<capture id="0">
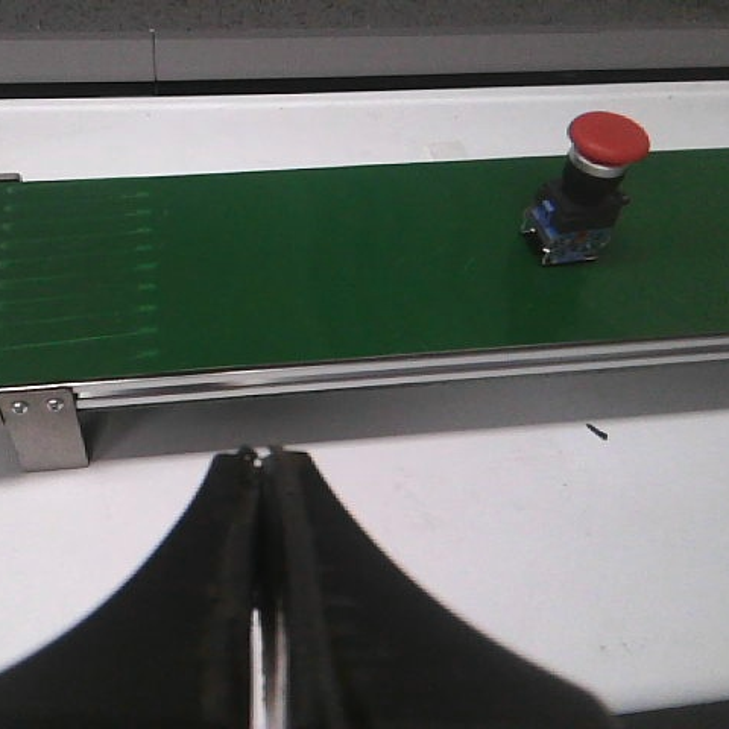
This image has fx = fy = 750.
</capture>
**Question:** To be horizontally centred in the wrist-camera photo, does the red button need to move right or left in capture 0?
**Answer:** left

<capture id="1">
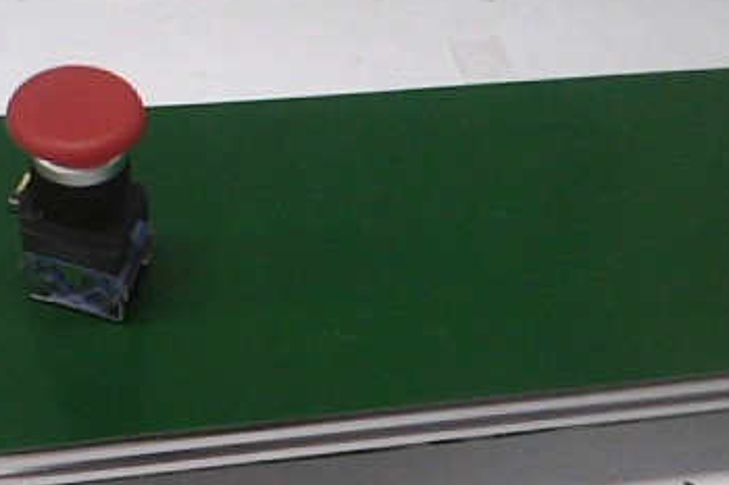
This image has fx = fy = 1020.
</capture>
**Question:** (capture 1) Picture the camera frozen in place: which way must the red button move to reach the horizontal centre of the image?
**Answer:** right

